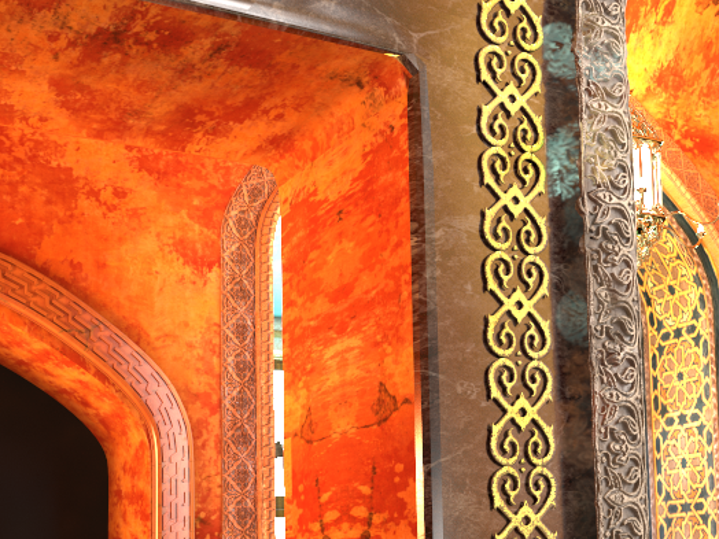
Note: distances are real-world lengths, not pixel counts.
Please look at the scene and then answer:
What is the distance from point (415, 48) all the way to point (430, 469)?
1.32m

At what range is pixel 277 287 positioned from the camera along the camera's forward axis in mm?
13826

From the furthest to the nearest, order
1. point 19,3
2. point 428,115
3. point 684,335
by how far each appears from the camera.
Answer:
point 684,335 > point 428,115 > point 19,3

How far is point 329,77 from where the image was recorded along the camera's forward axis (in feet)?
12.9

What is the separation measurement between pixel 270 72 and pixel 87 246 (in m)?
2.90

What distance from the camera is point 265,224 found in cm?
691

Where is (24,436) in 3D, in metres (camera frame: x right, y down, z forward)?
(-1.89, 0.97, 6.92)

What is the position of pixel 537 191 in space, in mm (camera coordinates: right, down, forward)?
(574, -255, 3859)

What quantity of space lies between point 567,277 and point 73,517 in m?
4.10

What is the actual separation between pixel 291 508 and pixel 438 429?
1.05 m

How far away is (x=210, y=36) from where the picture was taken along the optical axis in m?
3.66

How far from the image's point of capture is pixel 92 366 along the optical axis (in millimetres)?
6370

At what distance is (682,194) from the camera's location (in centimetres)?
843

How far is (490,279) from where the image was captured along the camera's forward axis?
3700 mm

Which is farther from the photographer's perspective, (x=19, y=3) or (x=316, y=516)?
(x=316, y=516)

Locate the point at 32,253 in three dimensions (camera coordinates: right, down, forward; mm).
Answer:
(-1669, -60, 6383)

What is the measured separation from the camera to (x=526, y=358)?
371cm

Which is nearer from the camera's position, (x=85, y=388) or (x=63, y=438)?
(x=85, y=388)

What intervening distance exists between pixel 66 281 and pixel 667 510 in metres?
4.92

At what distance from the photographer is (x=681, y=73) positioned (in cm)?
856

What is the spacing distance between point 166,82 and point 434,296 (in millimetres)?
1132

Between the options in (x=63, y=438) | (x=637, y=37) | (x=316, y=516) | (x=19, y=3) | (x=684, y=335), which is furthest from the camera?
(x=684, y=335)

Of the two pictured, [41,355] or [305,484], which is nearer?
[305,484]
